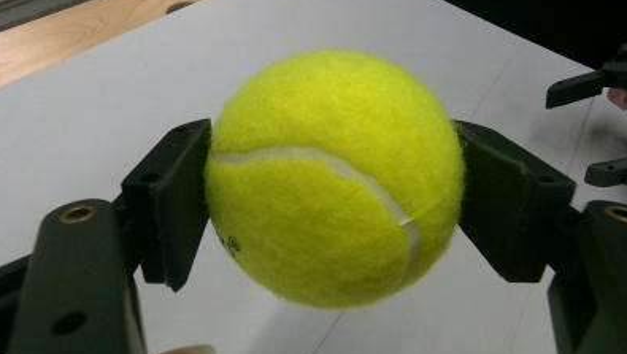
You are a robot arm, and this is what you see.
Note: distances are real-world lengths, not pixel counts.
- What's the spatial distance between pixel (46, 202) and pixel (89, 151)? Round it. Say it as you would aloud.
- four centimetres
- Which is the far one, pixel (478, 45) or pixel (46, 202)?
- pixel (478, 45)
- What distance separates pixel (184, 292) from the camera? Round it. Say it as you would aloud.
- twenty centimetres
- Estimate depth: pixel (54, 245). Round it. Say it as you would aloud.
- six centimetres
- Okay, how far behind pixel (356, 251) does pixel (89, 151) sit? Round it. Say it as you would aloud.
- sixteen centimetres
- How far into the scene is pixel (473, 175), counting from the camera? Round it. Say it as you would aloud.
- ten centimetres
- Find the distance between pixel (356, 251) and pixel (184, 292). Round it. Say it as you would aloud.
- fifteen centimetres
